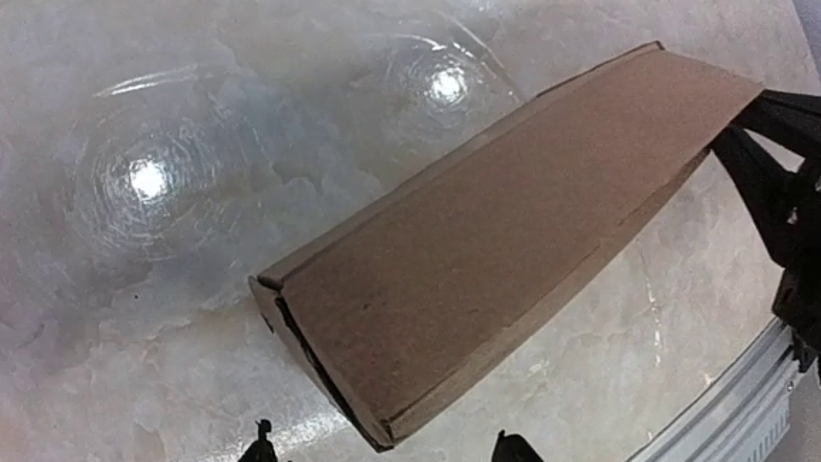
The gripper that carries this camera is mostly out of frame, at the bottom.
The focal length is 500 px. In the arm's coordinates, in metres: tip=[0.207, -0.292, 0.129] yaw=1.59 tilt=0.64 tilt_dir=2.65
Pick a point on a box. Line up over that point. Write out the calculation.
Box: at (494, 247)
Going straight down, the gripper lands at: (289, 356)
Offset right in the image ≈ 0.030 m
Offset up in the image ≈ 0.043 m
Image right, in the arm's axes = (cos(yaw), sin(yaw)) = (cos(1.59), sin(1.59)) = (-0.019, 1.000)
Image up, in the arm's axes = (-sin(yaw), cos(yaw)) = (-1.000, -0.019)
Move = offset right × image right + offset up × image up = 0.030 × (-0.019, 1.000) + 0.043 × (-1.000, -0.019) = (-0.044, 0.029) m
Goal = tip + move = (0.207, -0.292) + (-0.044, 0.029) = (0.163, -0.263) m
Length of the move = √((-0.044)² + 0.029²) = 0.053 m
Already lined up (within 0.02 m)? 0.053 ≥ 0.02, so no
